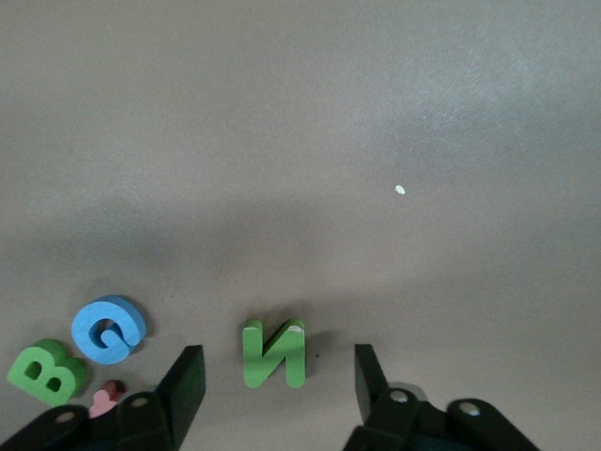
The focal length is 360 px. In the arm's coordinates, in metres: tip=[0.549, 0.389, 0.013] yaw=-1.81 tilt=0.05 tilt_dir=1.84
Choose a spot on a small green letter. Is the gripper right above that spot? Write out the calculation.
Small green letter: at (286, 345)
Spot straight below the gripper: (280, 350)
Gap right in the picture: about 0.003 m
Gap up in the picture: about 0.003 m
Picture right, in the arm's axes = (cos(yaw), sin(yaw)) = (cos(-1.81), sin(-1.81)) = (-0.237, -0.972)
Picture up, in the arm's axes = (-sin(yaw), cos(yaw)) = (0.972, -0.237)
Move = gap right * picture right + gap up * picture up = 0.003 * (-0.237, -0.972) + 0.003 * (0.972, -0.237) = (0.002, -0.004) m
Goal = tip + move = (0.549, 0.389) + (0.002, -0.004) = (0.551, 0.385) m
Distance to move = sqrt(0.002^2 + (-0.004)^2) = 0.004 m
Lined up (within 0.02 m)? 0.004 < 0.02, so yes
